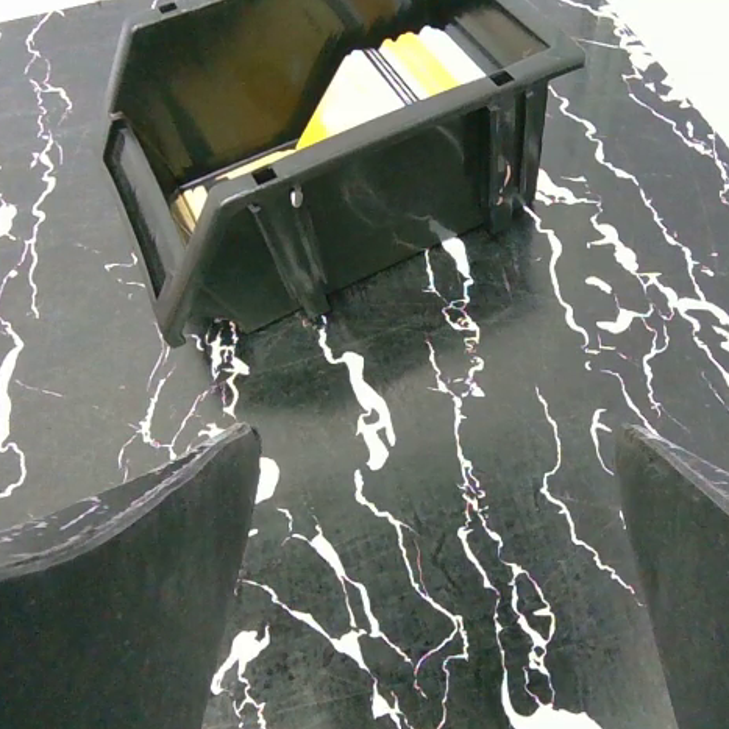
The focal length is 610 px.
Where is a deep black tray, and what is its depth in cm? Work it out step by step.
Location: (222, 77)
Opposite edges: (115, 186), (546, 90)
Size in pixels = √((546 - 115)² + (186 - 90)²) = 442 px
True size ≈ 18.6 cm
Distance = focal length · true size / size in pixels = 610 · 18.6 / 442 = 25.7 cm
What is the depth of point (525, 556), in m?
0.21
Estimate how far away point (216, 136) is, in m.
0.29
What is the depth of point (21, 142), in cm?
32.9
